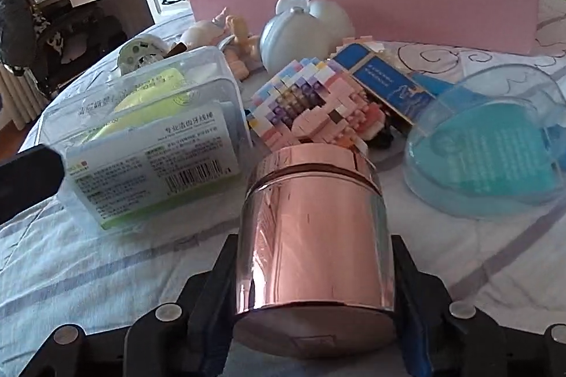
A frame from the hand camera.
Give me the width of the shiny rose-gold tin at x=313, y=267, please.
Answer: about 1.5 inches
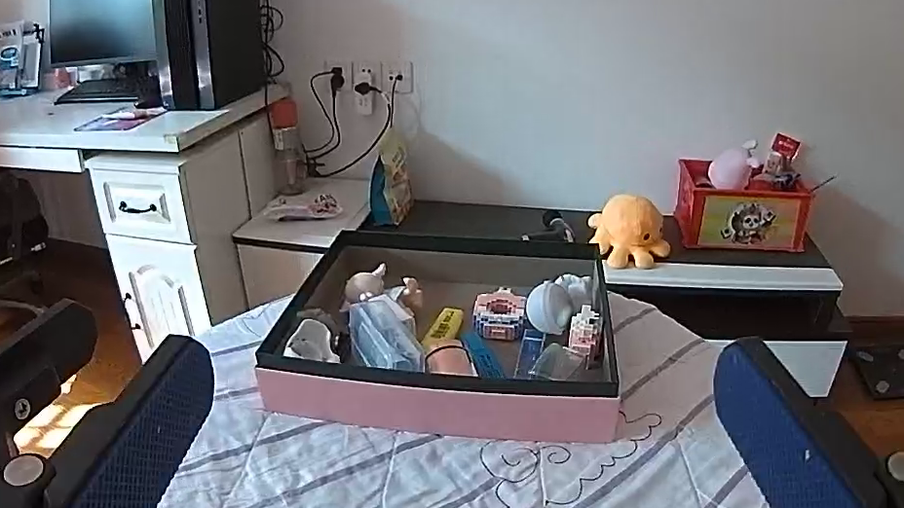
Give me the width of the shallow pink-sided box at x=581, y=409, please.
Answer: about 11.5 inches
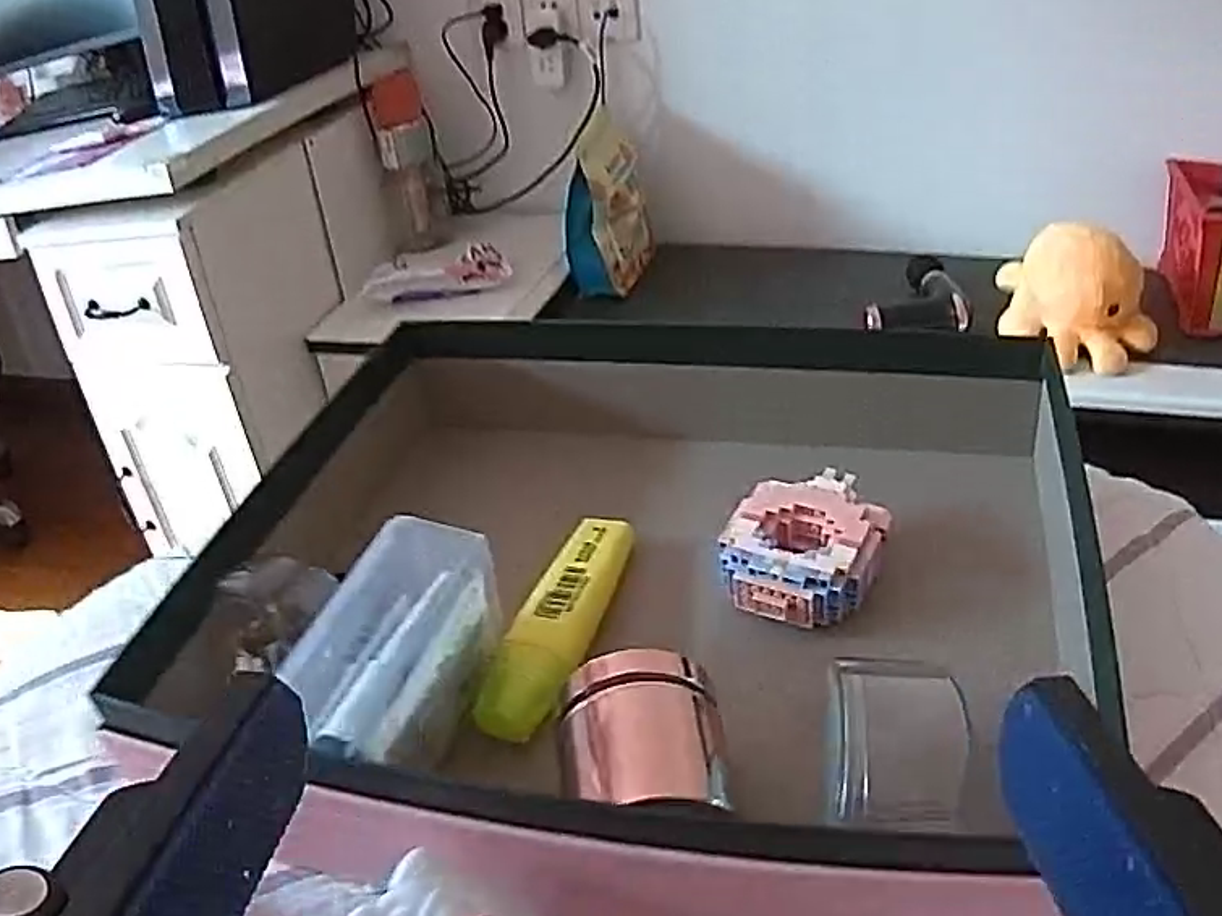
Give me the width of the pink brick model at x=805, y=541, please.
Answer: about 2.0 inches
